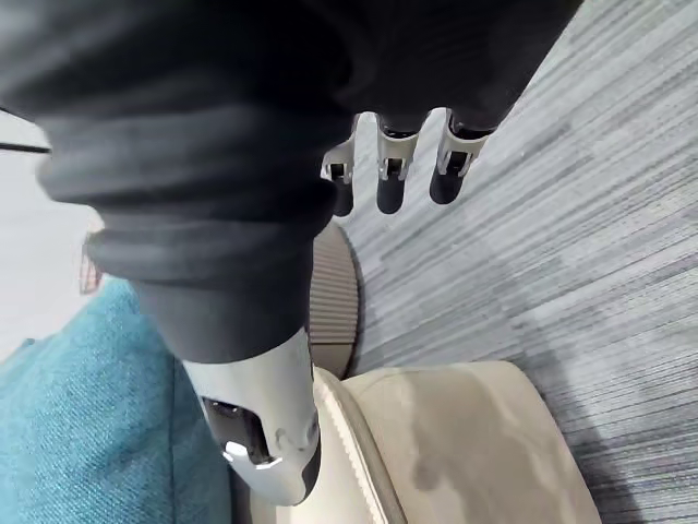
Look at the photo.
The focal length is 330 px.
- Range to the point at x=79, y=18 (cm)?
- Roughly 3.4 cm
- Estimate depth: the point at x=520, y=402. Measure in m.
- Roughly 0.514 m
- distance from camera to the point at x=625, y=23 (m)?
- Roughly 0.541 m
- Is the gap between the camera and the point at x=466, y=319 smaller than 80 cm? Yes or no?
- Yes
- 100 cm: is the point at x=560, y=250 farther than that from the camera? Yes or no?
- No
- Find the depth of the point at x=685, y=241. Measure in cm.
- Roughly 45.9 cm
